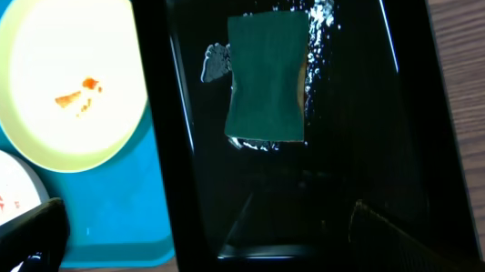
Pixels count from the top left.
> The green sponge seen at x=265, y=76 — how much sideways and how much up or down to line up, in cm?
Right by 4.0 cm / up by 0.4 cm
> Exercise: find the lateral displacement from the fingertips to the black tray seen at x=392, y=126. Give it in cm.
Right by 13.1 cm
> The green sponge seen at x=265, y=76 — how far ahead of the fingertips along the approach axis, in cm?
12.7 cm
> Teleop check — nudging the hand 30 cm forward, would it still be short of the black tray seen at x=392, y=126?
Nope
